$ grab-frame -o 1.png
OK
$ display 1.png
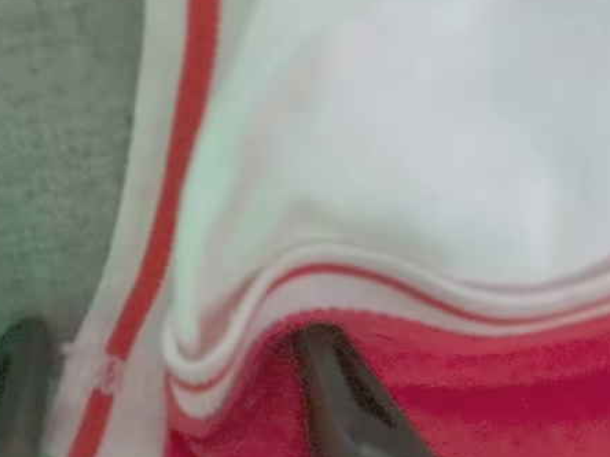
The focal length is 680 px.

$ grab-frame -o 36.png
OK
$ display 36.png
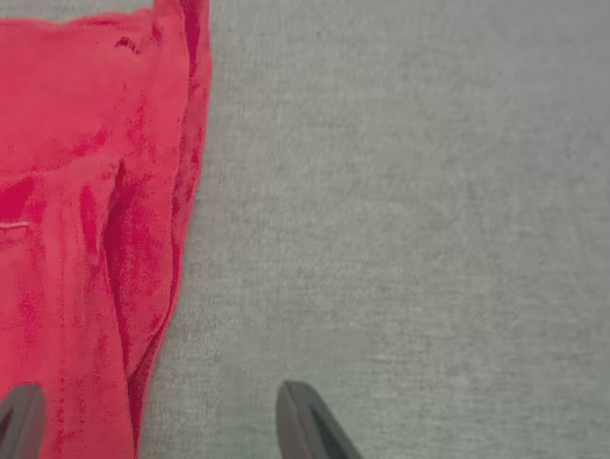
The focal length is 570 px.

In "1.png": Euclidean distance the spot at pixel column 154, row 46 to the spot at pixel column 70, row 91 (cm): 1.2
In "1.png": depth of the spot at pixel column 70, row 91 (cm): 7.9
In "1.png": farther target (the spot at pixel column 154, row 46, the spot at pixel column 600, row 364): spot at pixel column 600, row 364
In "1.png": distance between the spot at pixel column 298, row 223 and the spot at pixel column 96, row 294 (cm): 2.8
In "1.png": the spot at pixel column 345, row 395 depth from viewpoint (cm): 8.6
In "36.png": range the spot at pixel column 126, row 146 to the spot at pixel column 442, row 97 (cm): 11.8
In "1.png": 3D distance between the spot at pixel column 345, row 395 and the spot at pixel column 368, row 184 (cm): 2.7
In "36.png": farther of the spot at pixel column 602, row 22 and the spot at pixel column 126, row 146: spot at pixel column 602, row 22
